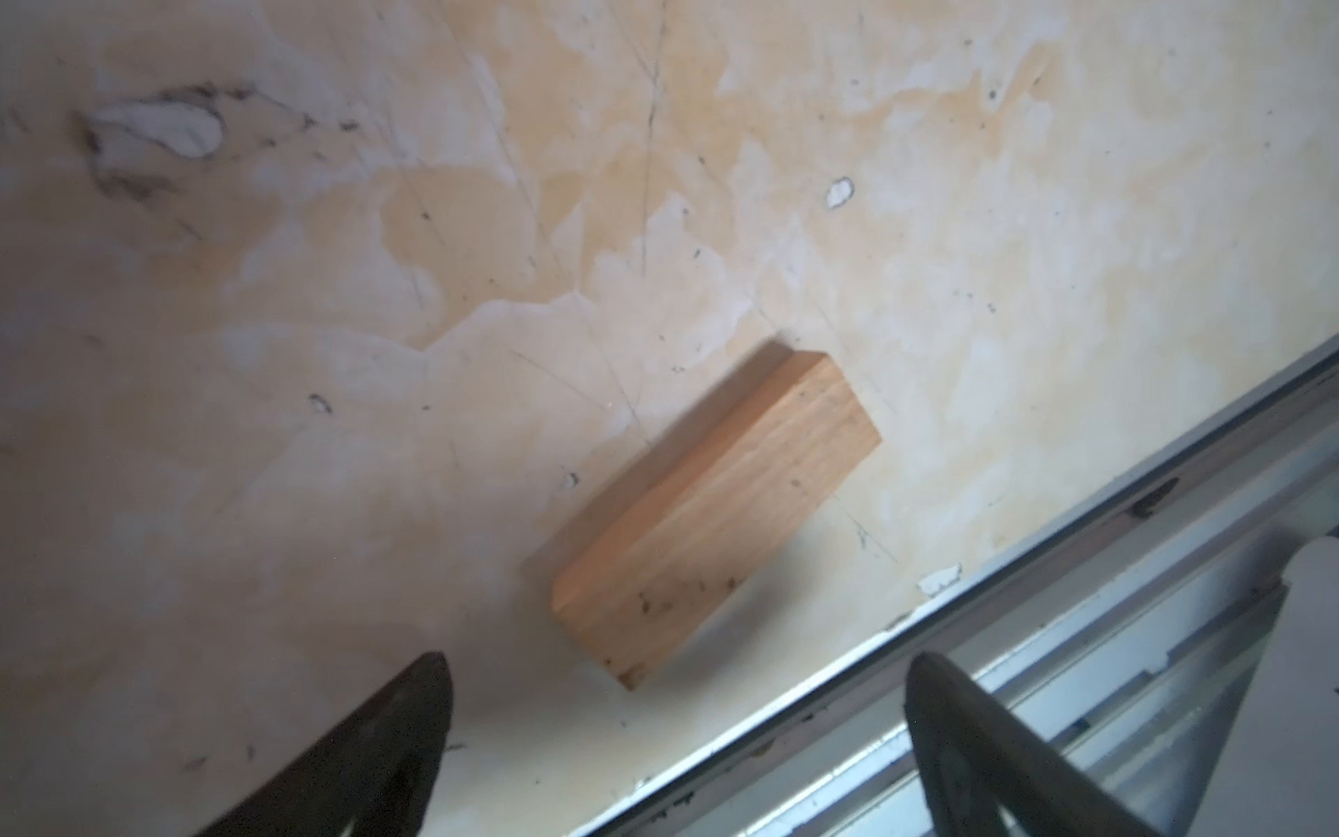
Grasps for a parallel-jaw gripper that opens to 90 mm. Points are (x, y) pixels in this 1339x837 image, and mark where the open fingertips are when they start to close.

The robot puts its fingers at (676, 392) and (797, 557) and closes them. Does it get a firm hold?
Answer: Yes

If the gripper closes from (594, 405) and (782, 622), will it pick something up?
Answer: Yes

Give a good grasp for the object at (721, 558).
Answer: [[648, 425], [772, 578]]

